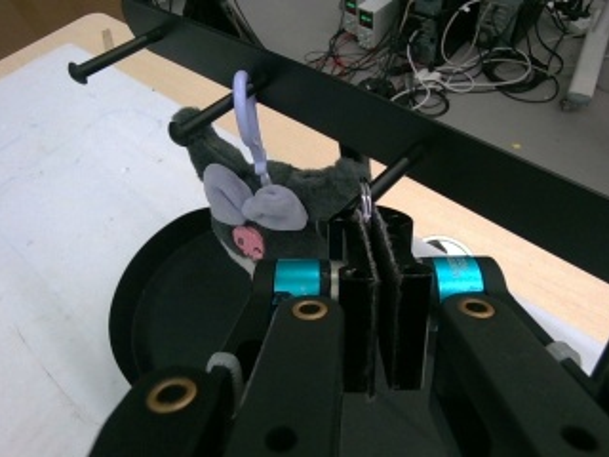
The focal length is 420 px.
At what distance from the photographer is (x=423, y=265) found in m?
0.080

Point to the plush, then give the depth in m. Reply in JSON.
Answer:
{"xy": [273, 204], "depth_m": 0.167}

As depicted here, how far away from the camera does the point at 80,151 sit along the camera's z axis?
0.428 metres

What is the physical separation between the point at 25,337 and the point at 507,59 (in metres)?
1.583

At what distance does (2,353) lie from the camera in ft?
1.009

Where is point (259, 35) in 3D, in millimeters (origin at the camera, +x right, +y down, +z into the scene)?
(-189, -826, 1772)

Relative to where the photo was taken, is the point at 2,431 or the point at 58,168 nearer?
the point at 2,431

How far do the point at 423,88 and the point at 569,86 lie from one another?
45.3 centimetres

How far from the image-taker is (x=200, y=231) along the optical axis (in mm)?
338

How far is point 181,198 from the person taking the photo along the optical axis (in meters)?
0.372

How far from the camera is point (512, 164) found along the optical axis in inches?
4.08

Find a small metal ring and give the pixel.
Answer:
(364, 202)

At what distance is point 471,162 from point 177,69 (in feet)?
1.534

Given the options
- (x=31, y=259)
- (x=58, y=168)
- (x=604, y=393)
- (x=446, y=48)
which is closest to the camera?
(x=604, y=393)

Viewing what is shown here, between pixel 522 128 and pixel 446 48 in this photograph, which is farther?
pixel 446 48

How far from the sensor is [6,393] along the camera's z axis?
0.950 feet

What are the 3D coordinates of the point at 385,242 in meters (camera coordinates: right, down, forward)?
(0.018, 0.003, 0.089)

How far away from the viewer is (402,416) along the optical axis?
249mm

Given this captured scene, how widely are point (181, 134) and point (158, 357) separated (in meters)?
0.200
